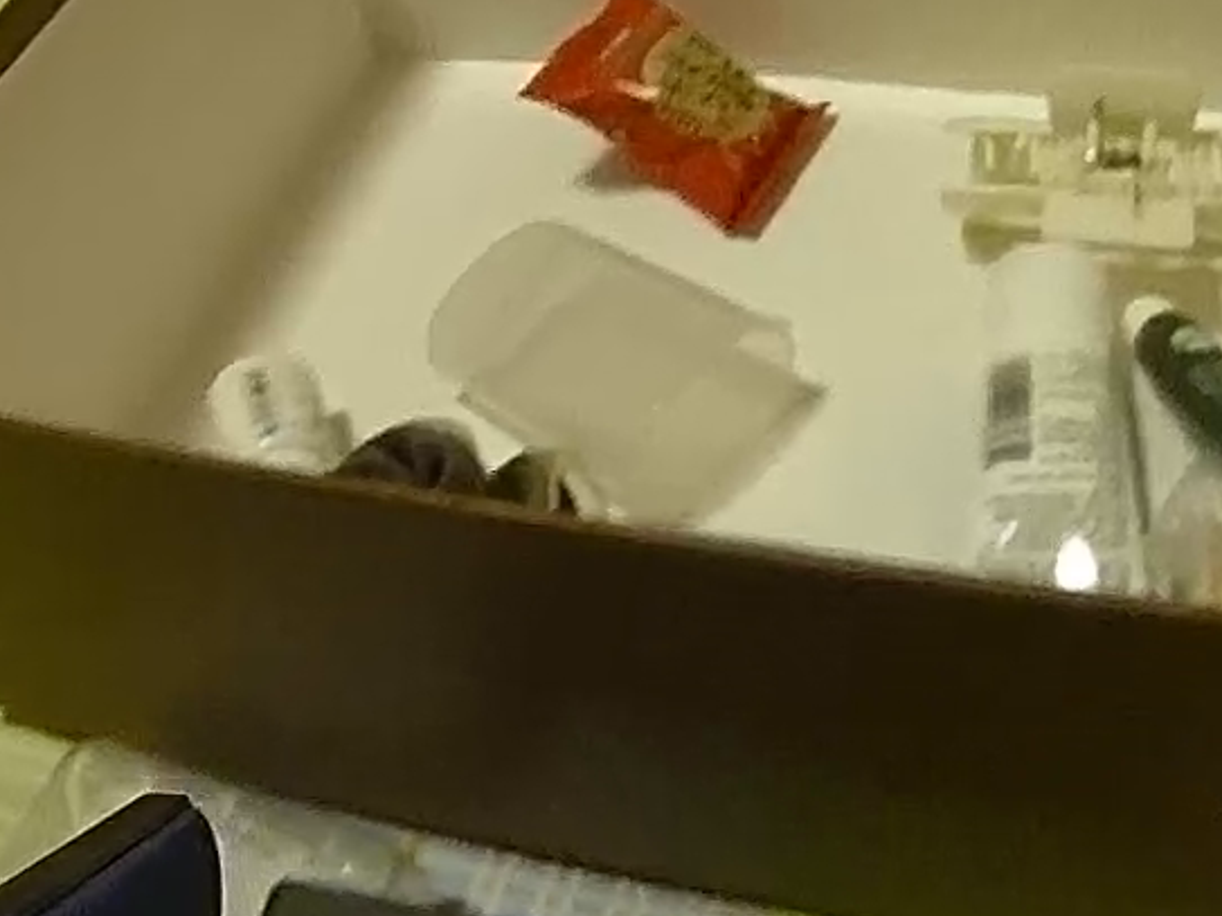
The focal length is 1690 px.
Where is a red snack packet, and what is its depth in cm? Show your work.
Position in the image: (680, 106)
Edges: (571, 36), (790, 178)
Size in pixels = √((790 - 571)² + (178 - 36)²) = 261 px
Actual size ≈ 7.0 cm
Distance = focal length × actual size / size in pixels = 1690 × 7.0 / 261 = 45.3 cm
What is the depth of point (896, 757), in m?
0.248
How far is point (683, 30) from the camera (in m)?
0.435
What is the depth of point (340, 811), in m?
0.333
